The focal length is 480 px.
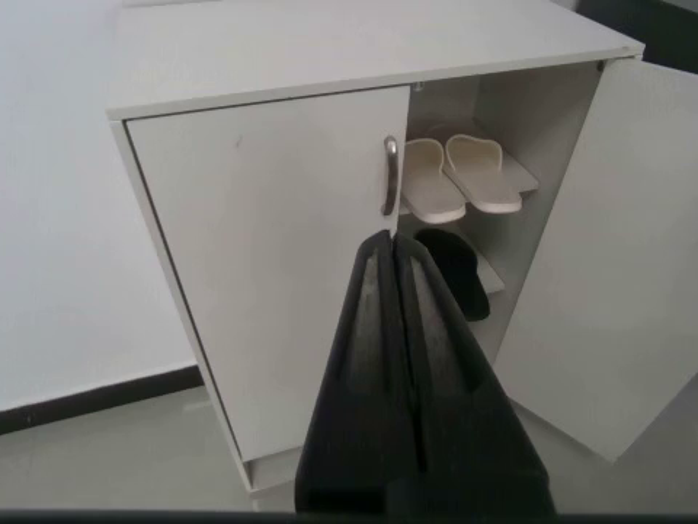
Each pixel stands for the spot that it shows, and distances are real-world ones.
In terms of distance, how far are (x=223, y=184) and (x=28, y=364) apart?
675mm

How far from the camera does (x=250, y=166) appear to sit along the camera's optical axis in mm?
406

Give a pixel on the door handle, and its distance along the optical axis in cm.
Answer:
(390, 172), 44.9 cm

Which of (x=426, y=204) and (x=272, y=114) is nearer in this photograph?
(x=272, y=114)

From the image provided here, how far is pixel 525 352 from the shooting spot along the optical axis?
0.764m

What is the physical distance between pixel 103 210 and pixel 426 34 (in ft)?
1.661

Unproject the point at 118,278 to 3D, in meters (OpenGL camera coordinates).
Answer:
(-0.373, -0.027, -0.775)

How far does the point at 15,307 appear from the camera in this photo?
2.471 ft

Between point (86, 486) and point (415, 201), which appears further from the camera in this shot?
point (86, 486)

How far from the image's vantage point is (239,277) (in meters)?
0.483

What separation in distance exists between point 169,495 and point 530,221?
0.776 metres

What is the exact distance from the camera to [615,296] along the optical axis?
0.603m

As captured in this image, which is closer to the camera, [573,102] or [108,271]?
[573,102]

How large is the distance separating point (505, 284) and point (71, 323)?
28.68 inches

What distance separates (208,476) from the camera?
880 millimetres

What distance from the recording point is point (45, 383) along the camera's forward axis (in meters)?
0.880

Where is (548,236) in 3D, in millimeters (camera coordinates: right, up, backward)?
(263, 33, -622)

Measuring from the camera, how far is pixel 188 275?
1.500ft

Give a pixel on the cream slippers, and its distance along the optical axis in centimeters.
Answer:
(467, 172), 62.3 centimeters
